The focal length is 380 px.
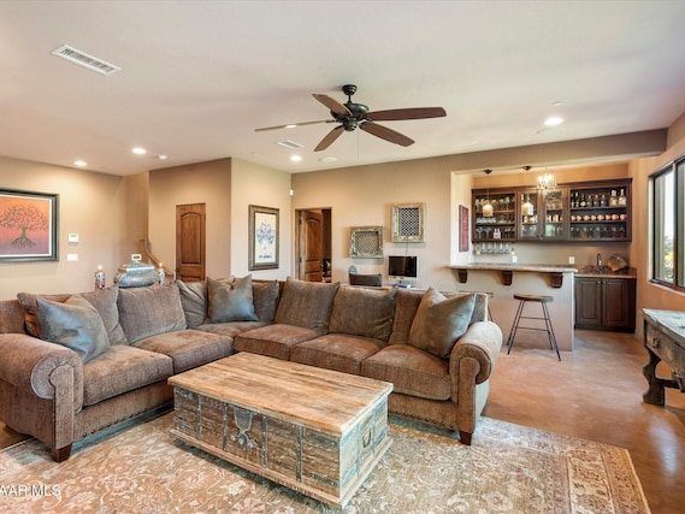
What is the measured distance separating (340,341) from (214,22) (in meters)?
2.49

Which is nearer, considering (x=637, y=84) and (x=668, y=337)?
(x=668, y=337)

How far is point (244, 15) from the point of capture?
216 centimetres

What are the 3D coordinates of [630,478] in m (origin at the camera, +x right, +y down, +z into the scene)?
(1.60, 1.24, 2.17)

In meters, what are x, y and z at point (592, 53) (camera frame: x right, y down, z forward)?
(1.74, -1.42, 2.70)

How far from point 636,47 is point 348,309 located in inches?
114

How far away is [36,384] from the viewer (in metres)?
2.06

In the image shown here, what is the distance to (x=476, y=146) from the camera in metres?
5.13

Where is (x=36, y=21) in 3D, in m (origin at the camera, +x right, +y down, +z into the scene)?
(-1.82, -1.40, 2.15)

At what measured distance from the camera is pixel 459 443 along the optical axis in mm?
2514

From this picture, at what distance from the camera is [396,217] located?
6.02m

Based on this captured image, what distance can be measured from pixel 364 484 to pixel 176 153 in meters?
5.01

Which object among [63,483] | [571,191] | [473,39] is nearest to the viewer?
[63,483]

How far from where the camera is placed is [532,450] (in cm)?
244

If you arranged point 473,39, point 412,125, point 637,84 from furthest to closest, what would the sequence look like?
point 412,125 → point 637,84 → point 473,39

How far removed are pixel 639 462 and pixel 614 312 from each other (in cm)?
429

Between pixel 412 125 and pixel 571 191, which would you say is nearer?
pixel 412 125

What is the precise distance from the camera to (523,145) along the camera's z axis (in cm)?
512

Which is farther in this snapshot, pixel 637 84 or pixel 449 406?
pixel 637 84

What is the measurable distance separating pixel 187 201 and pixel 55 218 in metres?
2.23

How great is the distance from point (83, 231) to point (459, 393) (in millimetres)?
6880

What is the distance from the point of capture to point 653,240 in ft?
16.9

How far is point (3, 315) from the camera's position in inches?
102
